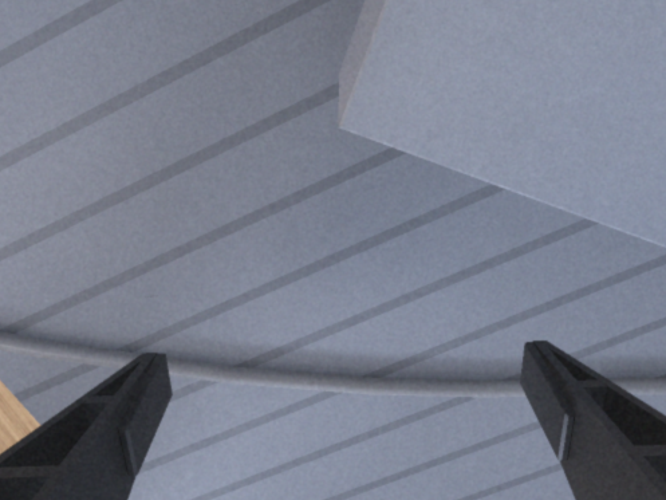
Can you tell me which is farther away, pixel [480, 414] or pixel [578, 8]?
pixel [480, 414]
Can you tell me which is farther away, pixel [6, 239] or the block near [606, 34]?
pixel [6, 239]
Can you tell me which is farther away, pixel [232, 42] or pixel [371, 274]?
pixel [371, 274]
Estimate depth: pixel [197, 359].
approximately 0.160 m
